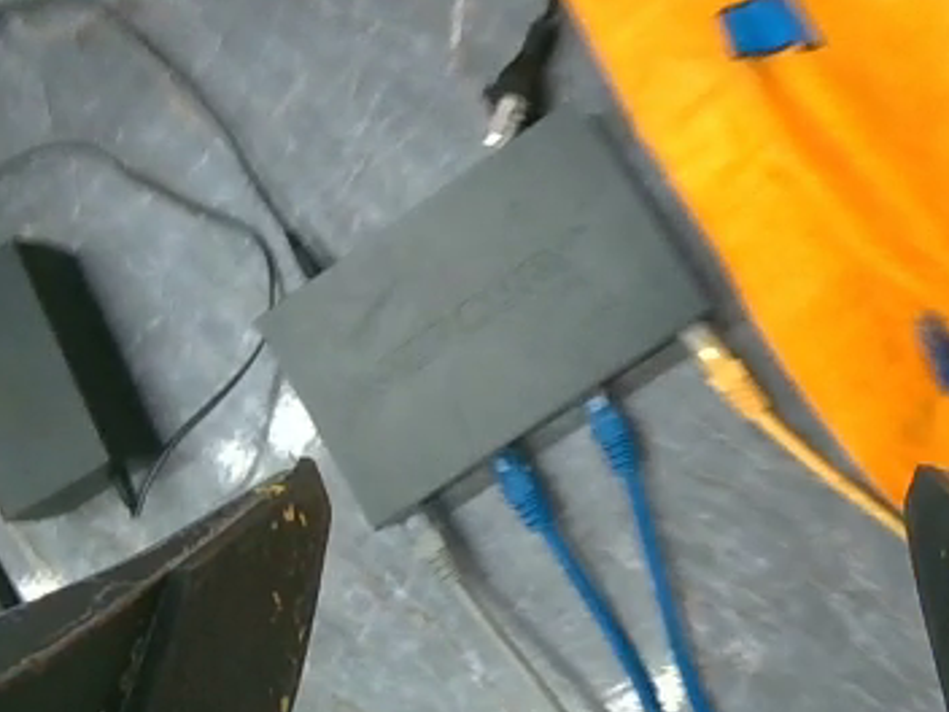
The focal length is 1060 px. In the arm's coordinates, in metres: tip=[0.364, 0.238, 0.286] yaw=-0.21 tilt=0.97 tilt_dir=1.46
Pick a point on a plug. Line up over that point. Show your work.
Plug: pixel (710, 360)
Spot straight below the gripper: (723, 474)
Error right in the image ~ -0.003 m
Error up in the image ~ 0.043 m
Image right, in the arm's axes = (cos(yaw), sin(yaw)) = (cos(-0.21), sin(-0.21)) = (0.978, -0.208)
Image up, in the arm's axes = (-sin(yaw), cos(yaw)) = (0.208, 0.978)
Move = error right * image right + error up * image up = -0.003 * (0.978, -0.208) + 0.043 * (0.208, 0.978) = (0.006, 0.043) m
Target = tip + move = (0.364, 0.238) + (0.006, 0.043) = (0.370, 0.281) m
Distance to move = sqrt(0.006**2 + 0.043**2) = 0.043 m
Already lined up (within 0.02 m)? 0.043 >= 0.02, so no
